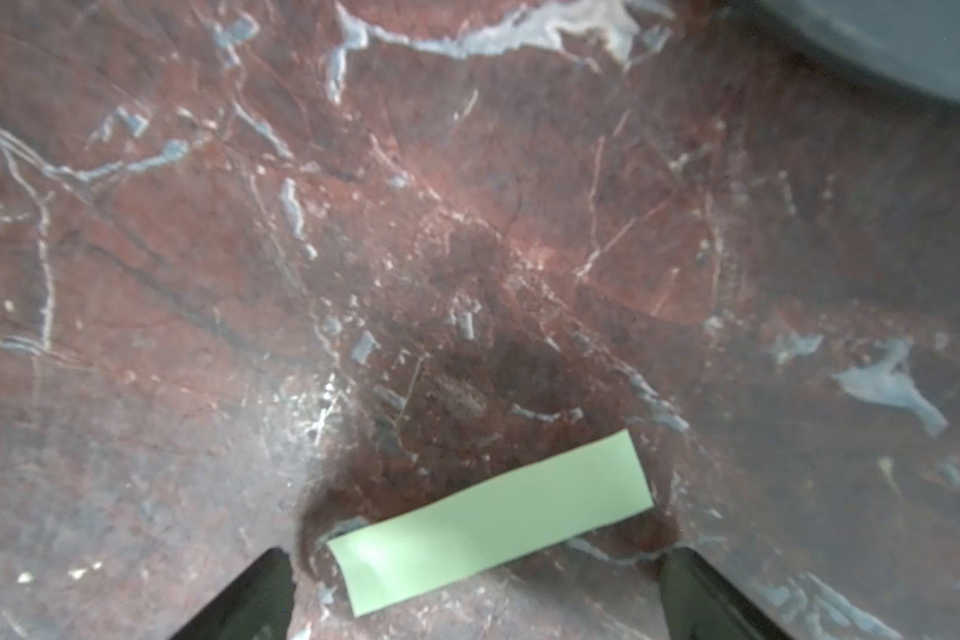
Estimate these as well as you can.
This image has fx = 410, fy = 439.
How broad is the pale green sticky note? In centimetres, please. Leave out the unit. 2.0
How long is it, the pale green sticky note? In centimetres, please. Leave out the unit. 7.7
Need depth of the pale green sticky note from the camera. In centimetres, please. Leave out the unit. 9.4
